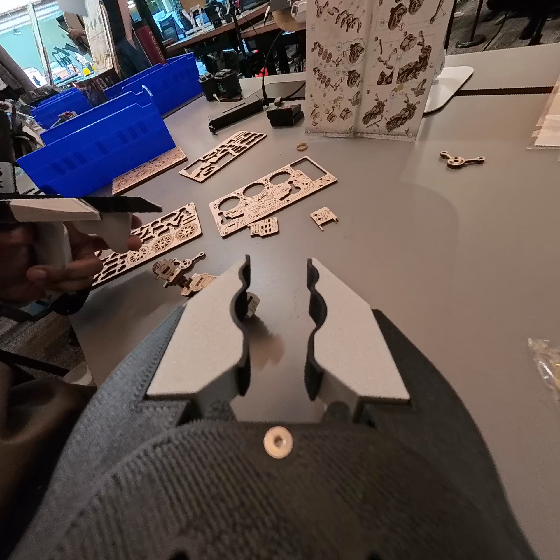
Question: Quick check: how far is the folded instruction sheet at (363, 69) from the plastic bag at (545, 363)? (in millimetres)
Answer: Approximately 371 millimeters.

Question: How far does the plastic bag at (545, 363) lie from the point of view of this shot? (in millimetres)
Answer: Looks like 137 millimeters.

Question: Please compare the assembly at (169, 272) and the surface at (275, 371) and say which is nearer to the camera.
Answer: Looks like the surface at (275, 371).

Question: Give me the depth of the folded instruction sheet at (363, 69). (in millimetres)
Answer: 309 millimeters from the camera.

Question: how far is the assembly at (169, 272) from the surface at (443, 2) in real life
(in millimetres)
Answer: 385 millimeters or so.

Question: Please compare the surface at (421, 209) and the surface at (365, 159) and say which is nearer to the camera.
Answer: Should be the surface at (421, 209).

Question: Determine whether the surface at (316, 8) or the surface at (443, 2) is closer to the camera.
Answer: That's the surface at (443, 2).

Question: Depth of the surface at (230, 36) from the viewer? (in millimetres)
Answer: Roughly 1986 millimeters from the viewpoint.

